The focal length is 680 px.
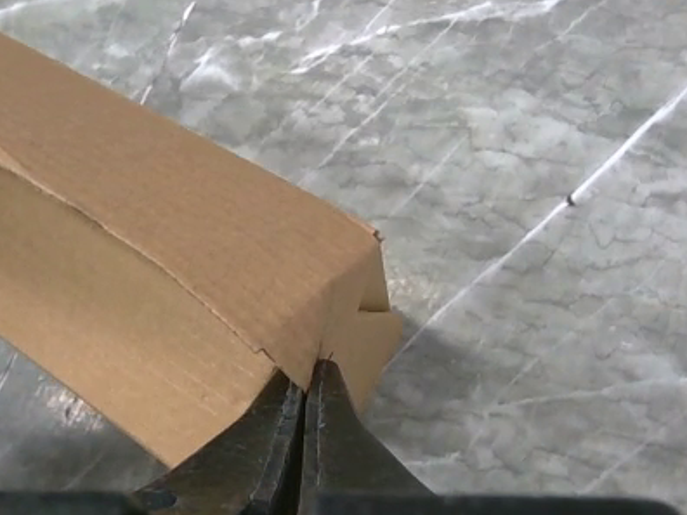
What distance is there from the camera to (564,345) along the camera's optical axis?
0.229 meters

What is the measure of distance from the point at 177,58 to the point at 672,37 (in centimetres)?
19.1

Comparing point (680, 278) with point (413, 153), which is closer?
point (680, 278)

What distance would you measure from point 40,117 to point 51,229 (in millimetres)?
26

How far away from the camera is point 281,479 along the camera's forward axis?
0.084 metres

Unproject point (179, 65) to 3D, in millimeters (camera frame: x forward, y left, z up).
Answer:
(289, 69, 80)

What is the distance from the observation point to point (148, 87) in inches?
11.40

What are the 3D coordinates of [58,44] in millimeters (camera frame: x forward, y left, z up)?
(306, 127, 95)

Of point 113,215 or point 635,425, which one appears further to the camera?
point 635,425

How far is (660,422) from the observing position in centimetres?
21.7

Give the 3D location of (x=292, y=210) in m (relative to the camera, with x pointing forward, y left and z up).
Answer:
(0.148, 0.011, 0.010)

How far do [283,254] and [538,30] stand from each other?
170mm

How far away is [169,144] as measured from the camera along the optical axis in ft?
0.510

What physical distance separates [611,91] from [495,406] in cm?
11.9

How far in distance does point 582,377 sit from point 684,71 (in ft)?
0.370

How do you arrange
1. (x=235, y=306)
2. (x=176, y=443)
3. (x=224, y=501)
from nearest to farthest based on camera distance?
(x=224, y=501) < (x=235, y=306) < (x=176, y=443)

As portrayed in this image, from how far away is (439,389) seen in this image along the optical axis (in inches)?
9.23

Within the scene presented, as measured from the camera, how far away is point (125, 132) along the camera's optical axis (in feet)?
0.504

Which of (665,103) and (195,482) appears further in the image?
(665,103)

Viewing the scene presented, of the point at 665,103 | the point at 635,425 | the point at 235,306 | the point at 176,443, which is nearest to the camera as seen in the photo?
the point at 235,306

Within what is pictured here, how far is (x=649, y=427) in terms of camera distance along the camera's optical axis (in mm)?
217

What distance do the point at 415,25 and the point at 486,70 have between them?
0.034 m

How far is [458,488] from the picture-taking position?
22.6 centimetres
